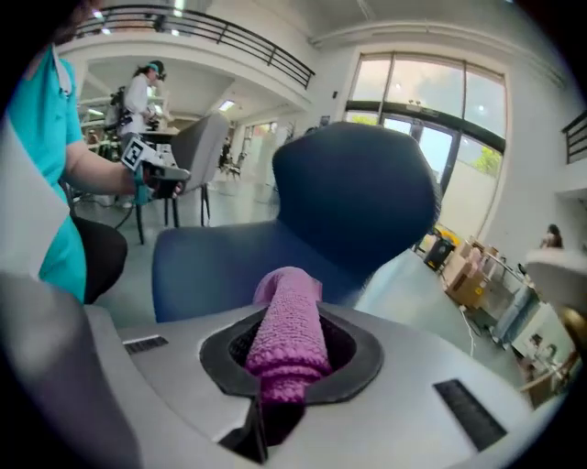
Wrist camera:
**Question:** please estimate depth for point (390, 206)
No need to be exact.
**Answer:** Point (390, 206) sits about 24 cm away.

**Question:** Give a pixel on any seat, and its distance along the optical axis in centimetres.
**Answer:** (215, 260), 26 cm

